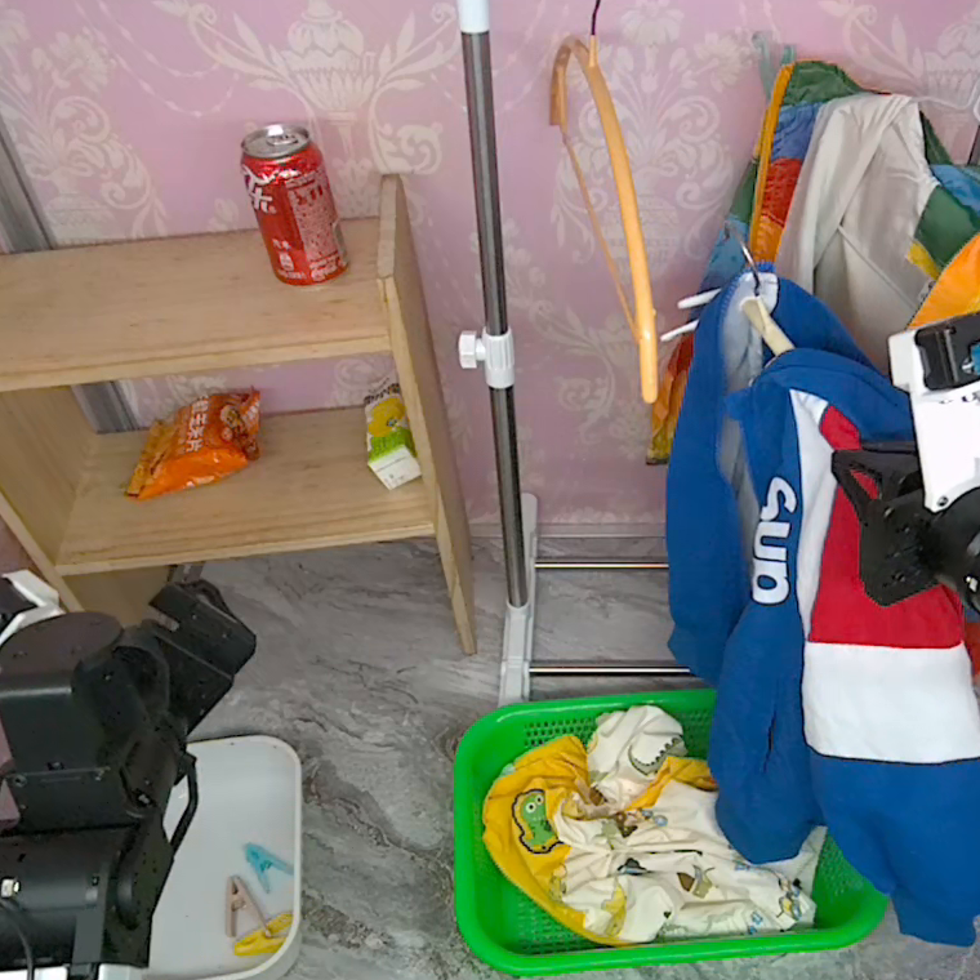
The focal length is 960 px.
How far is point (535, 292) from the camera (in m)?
1.001
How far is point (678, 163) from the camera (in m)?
0.900
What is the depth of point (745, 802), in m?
0.783
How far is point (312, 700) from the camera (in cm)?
107.0
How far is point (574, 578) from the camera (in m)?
1.187
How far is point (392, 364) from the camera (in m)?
0.798
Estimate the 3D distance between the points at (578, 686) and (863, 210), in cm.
56.1
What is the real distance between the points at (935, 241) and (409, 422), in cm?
44.8
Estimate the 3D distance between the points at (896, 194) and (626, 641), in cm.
56.1
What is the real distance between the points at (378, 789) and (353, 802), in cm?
2.9
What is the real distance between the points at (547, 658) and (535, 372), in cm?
32.3
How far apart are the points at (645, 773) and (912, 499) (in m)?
0.461
